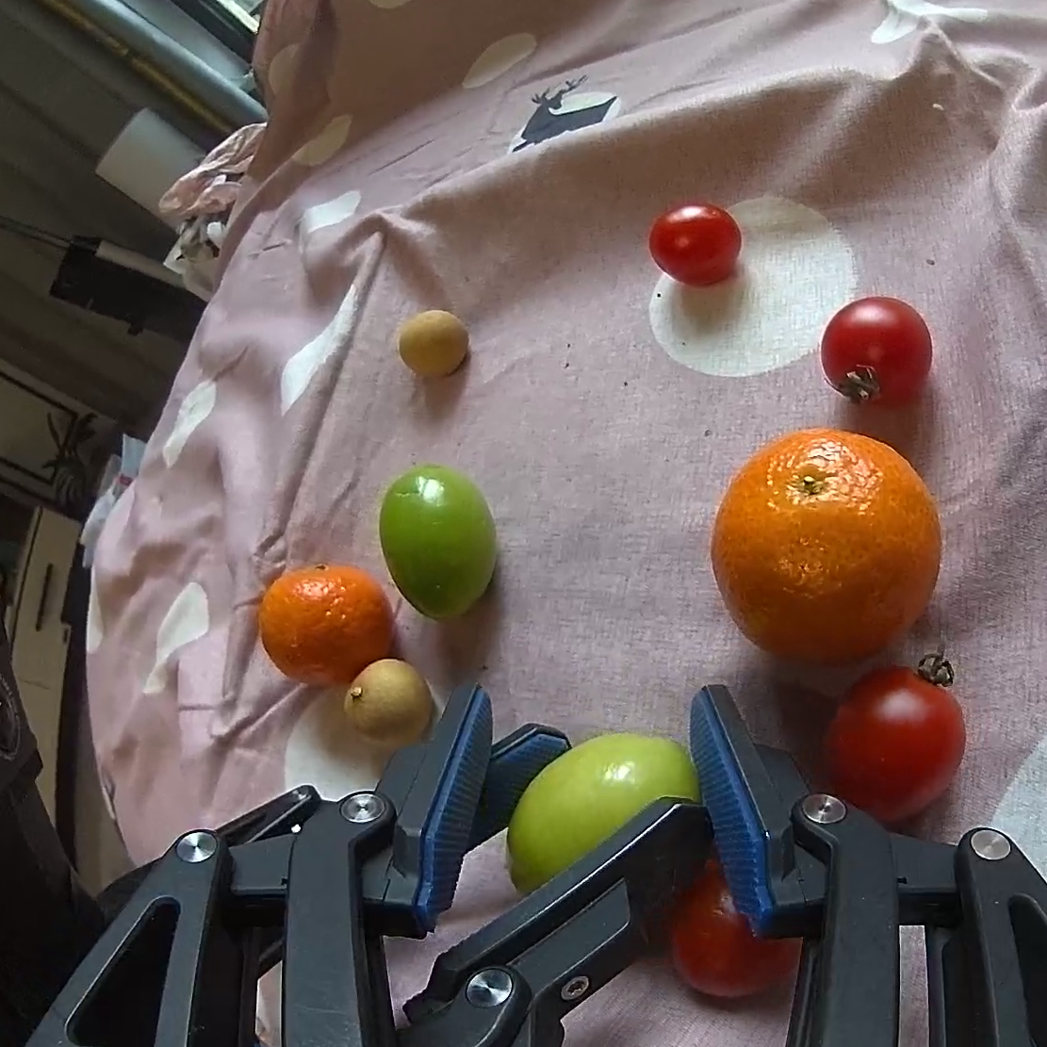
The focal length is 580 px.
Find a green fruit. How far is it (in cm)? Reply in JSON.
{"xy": [438, 544], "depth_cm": 15.2}
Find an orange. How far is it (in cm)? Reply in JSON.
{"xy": [826, 527], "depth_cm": 9.1}
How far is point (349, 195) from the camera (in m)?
0.347
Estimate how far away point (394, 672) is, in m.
0.155
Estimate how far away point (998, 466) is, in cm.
10.6
